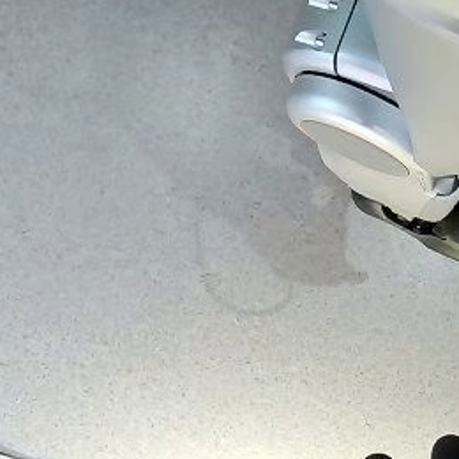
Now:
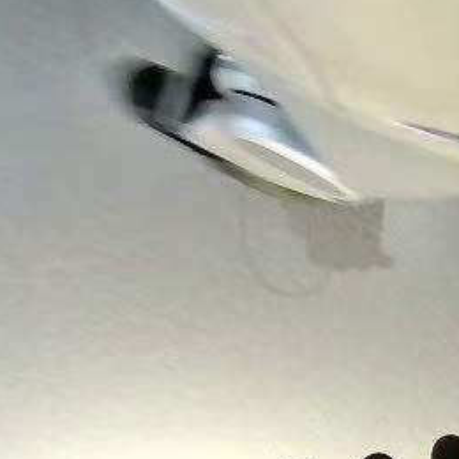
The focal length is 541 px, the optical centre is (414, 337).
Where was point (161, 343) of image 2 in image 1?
[302, 357]
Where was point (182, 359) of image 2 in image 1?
[320, 375]
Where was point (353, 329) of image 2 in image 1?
out of view
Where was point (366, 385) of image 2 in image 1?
out of view
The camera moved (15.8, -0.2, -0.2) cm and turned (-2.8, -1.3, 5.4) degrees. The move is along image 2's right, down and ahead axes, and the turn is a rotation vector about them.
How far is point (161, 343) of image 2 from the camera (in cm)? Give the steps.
In image 1: (302, 357)
Lens distortion: small
Without the rotation = (302, 357) rotated by (2.8, 1.3, -5.4) degrees = (316, 340)
Disparity in x = 316 - 161 = 155 px
Pixels from centre = 316 - 414 = -98 px
Depth = (focal length × move right - pixels from centre × move ahead) / disparity = (541 × 15.8 - (-98) × (-0.2)) / 155 = (8547.8 - 19.6) / 155 = 8528.2 / 155 = 55.0 cm
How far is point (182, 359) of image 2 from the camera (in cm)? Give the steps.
In image 1: (320, 375)
Lens distortion: small
Without the rotation = (320, 375) rotated by (2.8, 1.3, -5.4) degrees = (336, 356)
Disparity in x = 336 - 182 = 154 px
Pixels from centre = 336 - 414 = -78 px
Depth = (focal length × move right - pixels from centre × move ahead) / disparity = (541 × 15.8 - (-78) × (-0.2)) / 154 = (8547.8 - 15.6) / 154 = 8532.2 / 154 = 55.4 cm
